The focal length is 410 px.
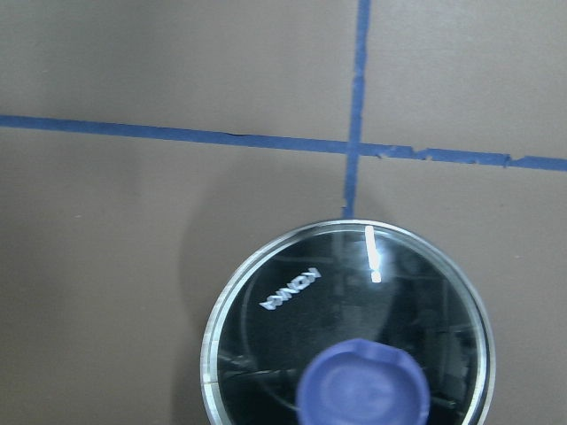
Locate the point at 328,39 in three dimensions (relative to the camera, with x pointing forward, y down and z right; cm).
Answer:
(33.6, -14.3, 3.6)

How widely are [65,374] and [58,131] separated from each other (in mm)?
203

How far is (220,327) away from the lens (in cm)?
27.4

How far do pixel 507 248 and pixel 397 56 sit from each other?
18.1 centimetres

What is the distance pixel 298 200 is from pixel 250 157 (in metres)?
0.05

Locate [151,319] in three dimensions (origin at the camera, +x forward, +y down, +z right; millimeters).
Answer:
(341, 86, -110)

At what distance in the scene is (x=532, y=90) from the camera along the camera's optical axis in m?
0.34

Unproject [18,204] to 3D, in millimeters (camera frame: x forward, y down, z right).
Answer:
(342, -8, -221)

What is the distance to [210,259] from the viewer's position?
13.39 inches

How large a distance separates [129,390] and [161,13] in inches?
12.30

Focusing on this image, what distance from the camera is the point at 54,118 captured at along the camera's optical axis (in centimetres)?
34.1

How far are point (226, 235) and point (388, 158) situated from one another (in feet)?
0.48

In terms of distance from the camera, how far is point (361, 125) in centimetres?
33.7

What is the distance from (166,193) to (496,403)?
323 mm

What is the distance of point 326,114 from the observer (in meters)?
0.34

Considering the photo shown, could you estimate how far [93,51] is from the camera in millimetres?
340

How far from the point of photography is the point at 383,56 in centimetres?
33.6

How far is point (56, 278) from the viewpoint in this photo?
1.122 feet
